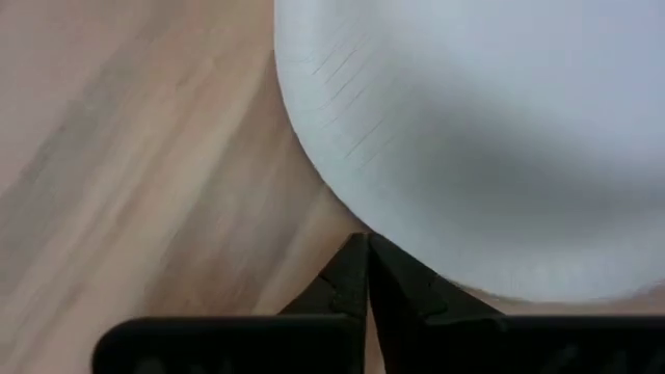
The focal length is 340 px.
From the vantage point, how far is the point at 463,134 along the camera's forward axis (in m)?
0.116

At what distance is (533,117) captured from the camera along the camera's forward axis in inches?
4.59

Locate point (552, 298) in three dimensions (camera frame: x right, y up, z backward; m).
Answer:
(0.072, -0.036, -0.110)

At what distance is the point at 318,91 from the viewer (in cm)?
11.8

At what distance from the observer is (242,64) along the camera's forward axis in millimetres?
122

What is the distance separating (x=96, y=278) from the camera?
104 millimetres

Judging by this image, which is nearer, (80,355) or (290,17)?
(80,355)

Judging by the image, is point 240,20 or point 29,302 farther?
point 240,20

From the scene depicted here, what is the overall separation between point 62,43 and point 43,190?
0.053 m

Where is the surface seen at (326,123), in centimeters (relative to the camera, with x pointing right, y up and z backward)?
(-0.3, 2.3, -11.6)

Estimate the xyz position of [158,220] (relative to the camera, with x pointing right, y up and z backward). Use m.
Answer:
(-0.058, -0.010, -0.109)

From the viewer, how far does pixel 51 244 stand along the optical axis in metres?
0.105

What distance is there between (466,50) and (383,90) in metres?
0.033

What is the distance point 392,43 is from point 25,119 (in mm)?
127

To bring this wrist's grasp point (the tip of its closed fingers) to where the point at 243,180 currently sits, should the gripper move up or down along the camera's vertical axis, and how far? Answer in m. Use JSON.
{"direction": "up", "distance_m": 0.023}

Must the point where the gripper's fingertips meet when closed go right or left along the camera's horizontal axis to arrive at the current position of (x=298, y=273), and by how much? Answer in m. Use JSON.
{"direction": "left", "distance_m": 0.022}

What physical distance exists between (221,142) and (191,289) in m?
0.049

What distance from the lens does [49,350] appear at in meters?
0.099

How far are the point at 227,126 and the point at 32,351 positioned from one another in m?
0.089

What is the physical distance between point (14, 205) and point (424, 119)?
13.6cm

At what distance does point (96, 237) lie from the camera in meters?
0.106

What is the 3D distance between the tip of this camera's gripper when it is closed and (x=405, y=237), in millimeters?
14

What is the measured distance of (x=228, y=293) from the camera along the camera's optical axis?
0.107 m

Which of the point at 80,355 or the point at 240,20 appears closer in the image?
the point at 80,355

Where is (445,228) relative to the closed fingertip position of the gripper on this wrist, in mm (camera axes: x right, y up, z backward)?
(26, 7, -3)
